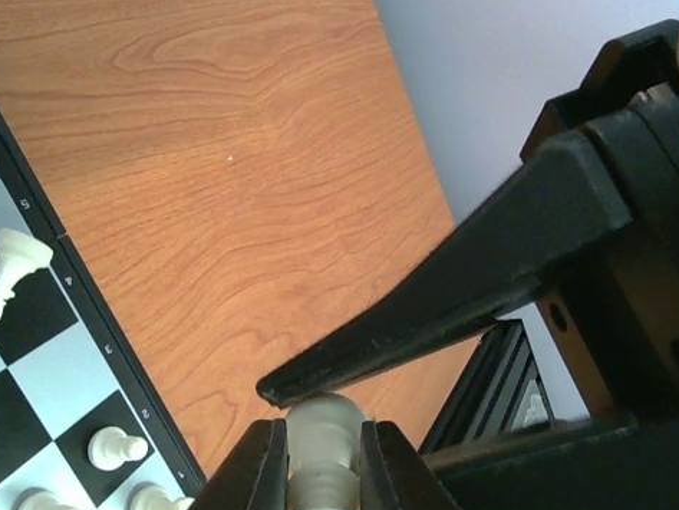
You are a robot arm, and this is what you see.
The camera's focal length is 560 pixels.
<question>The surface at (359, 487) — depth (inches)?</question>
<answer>3.6</answer>
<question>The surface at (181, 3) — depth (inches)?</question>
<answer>12.5</answer>
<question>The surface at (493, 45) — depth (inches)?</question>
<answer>22.2</answer>
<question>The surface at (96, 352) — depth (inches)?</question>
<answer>8.6</answer>
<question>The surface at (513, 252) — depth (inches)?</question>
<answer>3.9</answer>
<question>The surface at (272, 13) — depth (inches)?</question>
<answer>15.2</answer>
